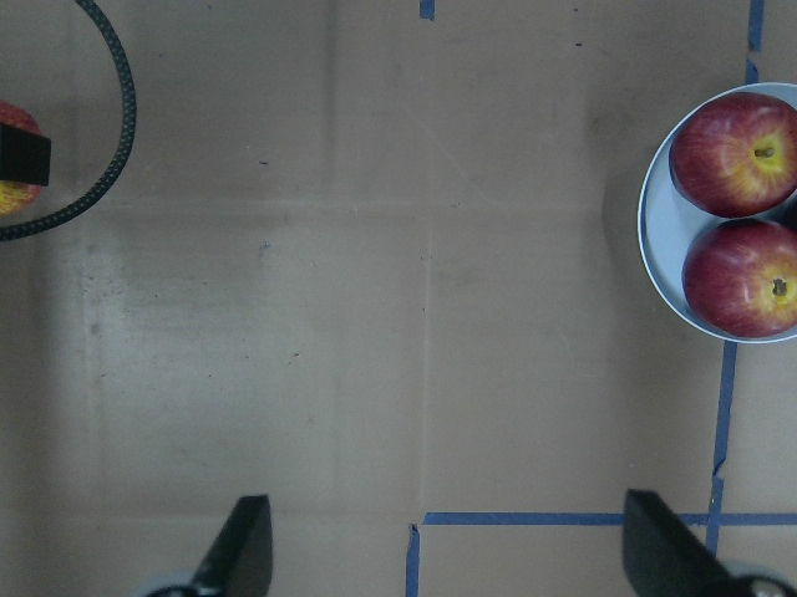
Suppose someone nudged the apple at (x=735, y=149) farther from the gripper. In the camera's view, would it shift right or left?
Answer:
right
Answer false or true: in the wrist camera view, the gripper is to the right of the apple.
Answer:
false
